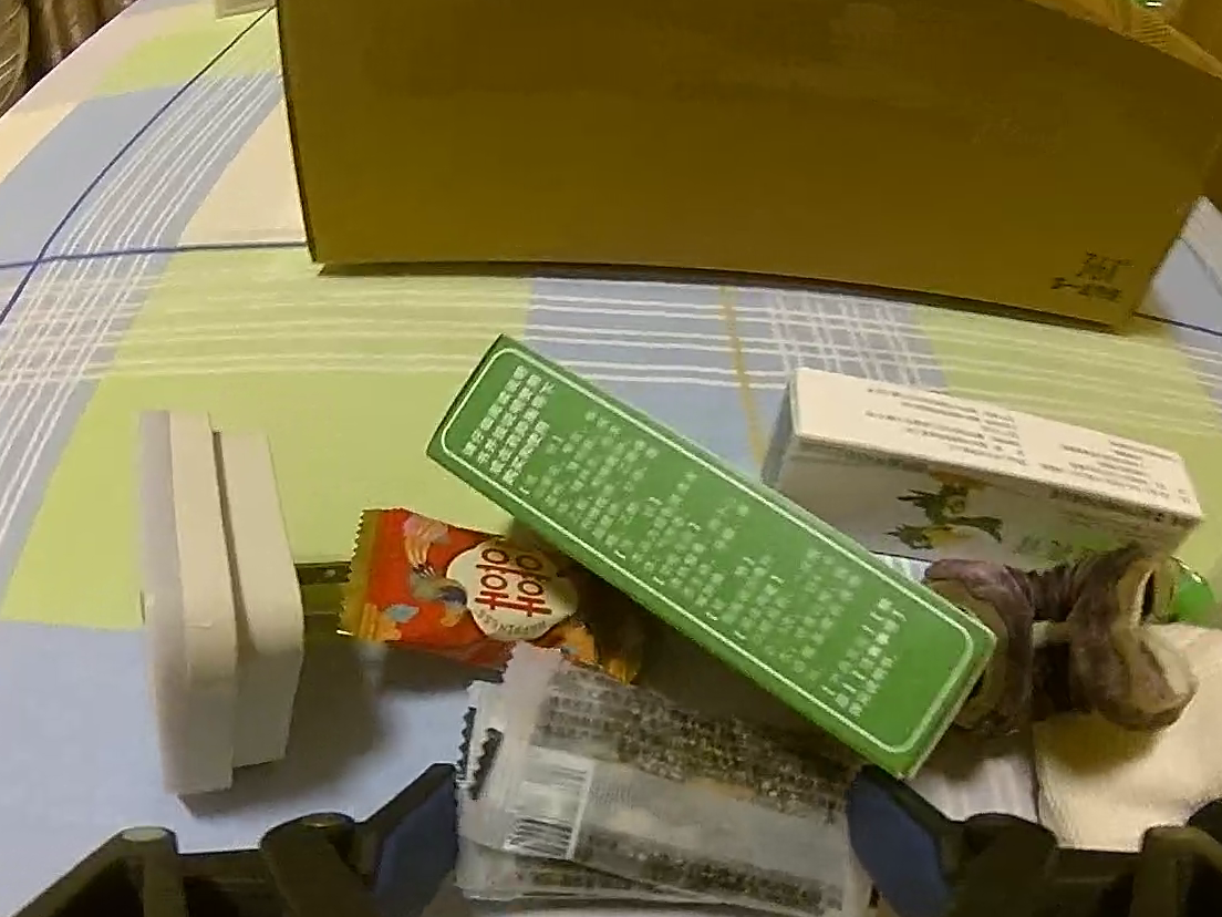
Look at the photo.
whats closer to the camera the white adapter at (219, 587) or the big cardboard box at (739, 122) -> the white adapter
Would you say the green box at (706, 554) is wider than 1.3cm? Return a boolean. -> true
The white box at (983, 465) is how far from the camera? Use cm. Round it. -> 20cm
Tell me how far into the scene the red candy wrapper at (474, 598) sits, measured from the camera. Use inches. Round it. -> 7in
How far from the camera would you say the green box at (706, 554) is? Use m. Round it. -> 0.15m
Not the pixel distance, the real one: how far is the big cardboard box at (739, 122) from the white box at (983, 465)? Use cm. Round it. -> 13cm
